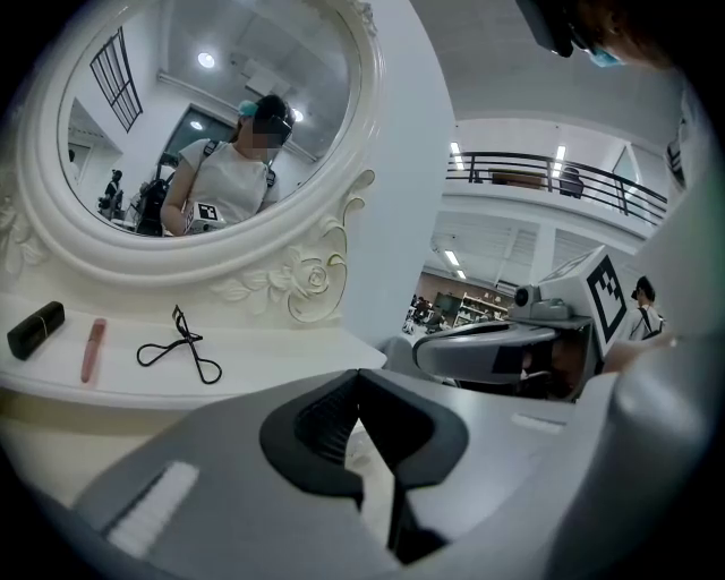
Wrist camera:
Taking depth into account, the spot at pixel (308, 153) and the spot at pixel (409, 329) are 4957 millimeters apart.
The spot at pixel (308, 153) sits 232 millimeters from the camera.
By my estimate, the spot at pixel (246, 378) is 136 millimeters from the camera.
The spot at pixel (491, 163) appears at a camera distance of 2198 millimeters.
The image puts the spot at pixel (308, 370) at a depth of 190 millimeters.
Of the spot at pixel (394, 326) and the spot at pixel (409, 329), the camera is closer to the spot at pixel (394, 326).
